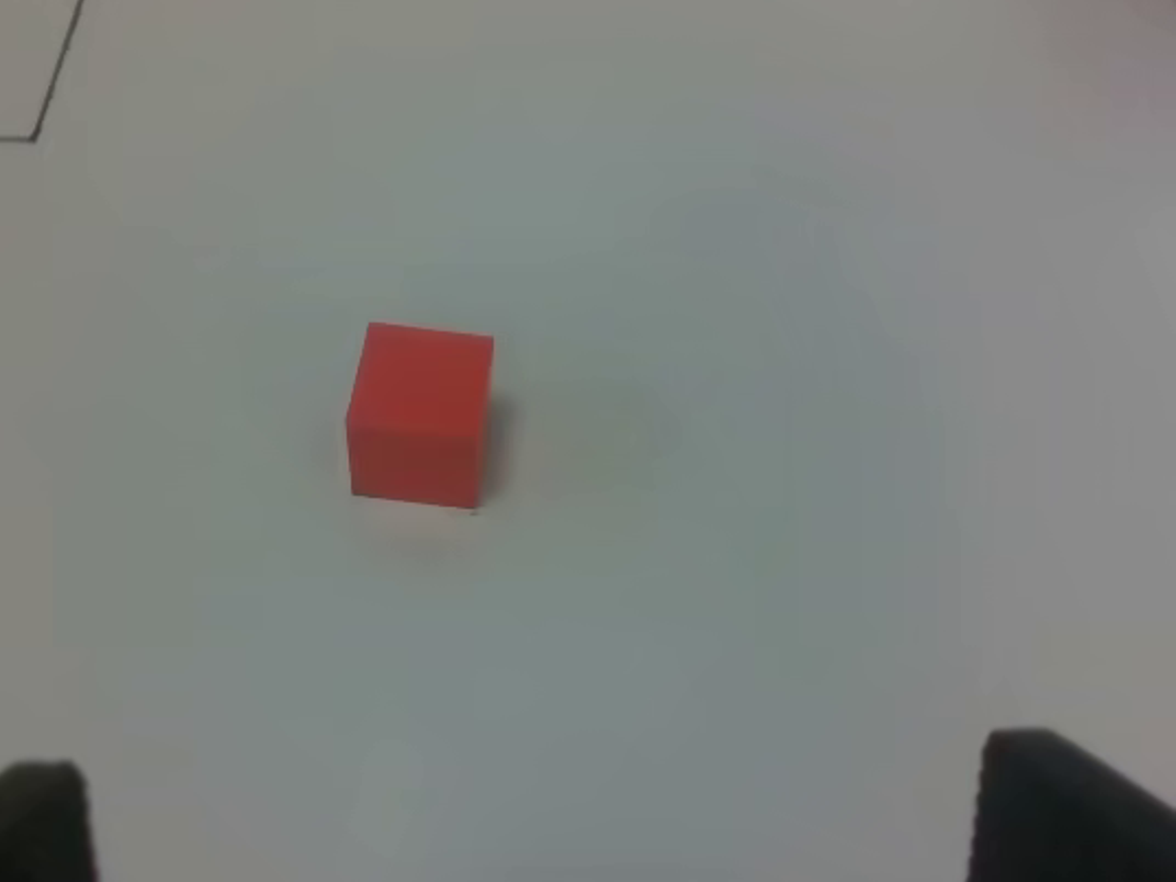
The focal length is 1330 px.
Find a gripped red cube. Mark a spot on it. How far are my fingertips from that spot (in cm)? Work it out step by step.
Where the fingertips would meet: at (506, 806), depth ≈ 12.0 cm
Gripped red cube: at (417, 415), depth ≈ 38.4 cm
Ahead = object depth − fingertip depth = 38.4 − 12.0 = 26.4 cm
Right of the fingertips ≈ -2.0 cm
Down from the fingertips ≈ -4.7 cm
Distance = √(ahead² + right² + down²) = √(26.4² + (-2.0)² + (-4.7)²) = 26.9 cm
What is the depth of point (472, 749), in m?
0.370
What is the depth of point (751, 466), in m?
0.433
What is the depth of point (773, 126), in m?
0.540
